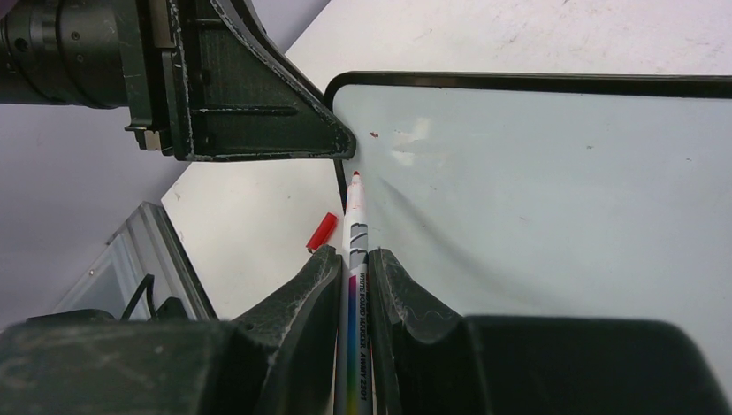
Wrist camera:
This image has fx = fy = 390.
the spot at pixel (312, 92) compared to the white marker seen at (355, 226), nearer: the white marker seen at (355, 226)
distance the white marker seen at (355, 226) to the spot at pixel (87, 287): 584 mm
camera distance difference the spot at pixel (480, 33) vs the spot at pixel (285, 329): 321 mm
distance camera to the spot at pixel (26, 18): 169 mm
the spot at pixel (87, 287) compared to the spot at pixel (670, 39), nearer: the spot at pixel (670, 39)
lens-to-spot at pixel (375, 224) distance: 225 mm
